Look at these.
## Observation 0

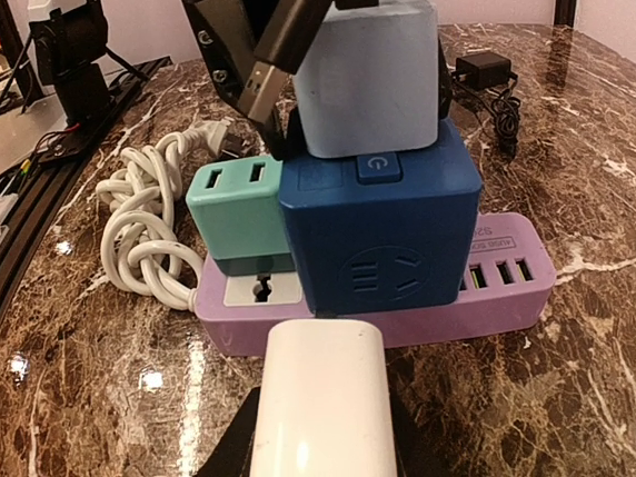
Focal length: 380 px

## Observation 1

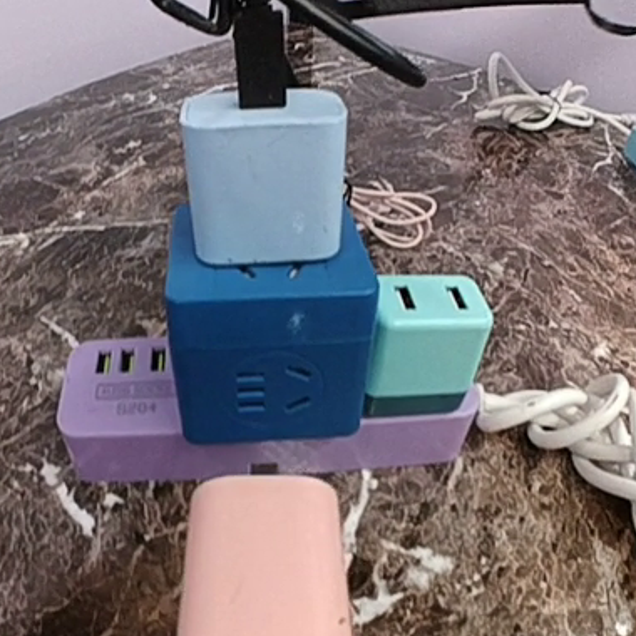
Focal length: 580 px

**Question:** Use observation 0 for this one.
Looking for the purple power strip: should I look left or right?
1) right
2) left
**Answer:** 1

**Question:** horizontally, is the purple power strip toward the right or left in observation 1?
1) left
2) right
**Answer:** 1

